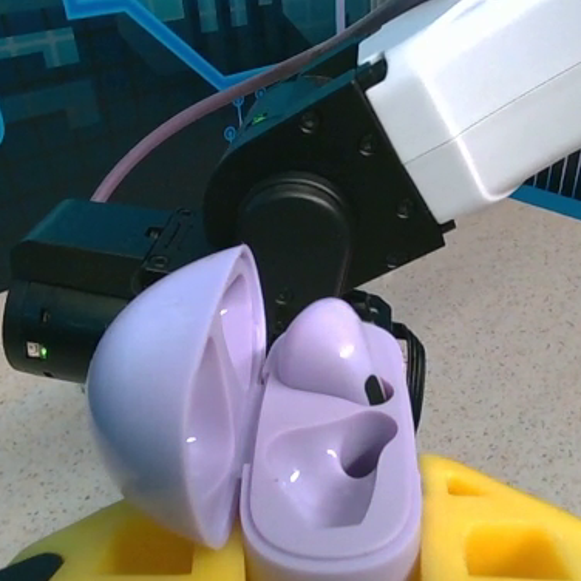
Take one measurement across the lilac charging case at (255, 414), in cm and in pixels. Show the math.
Actual size ≈ 4.2 cm
Endpoints: (137, 298), (415, 571)
Apparent size = √((415 − 137)² + (571 − 298)²) = 390 px
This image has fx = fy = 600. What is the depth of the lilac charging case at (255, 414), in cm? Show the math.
Distance from the camera = focal length × actual size / apparent size = 600 × 4.2 / 390 = 6.5 cm
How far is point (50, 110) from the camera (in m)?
0.60
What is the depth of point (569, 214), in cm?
75.2
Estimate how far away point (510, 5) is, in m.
0.15
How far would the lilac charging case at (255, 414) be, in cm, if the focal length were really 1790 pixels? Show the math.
Distance from the camera = focal length × actual size / apparent size = 1790 × 4.2 / 390 = 19.3 cm
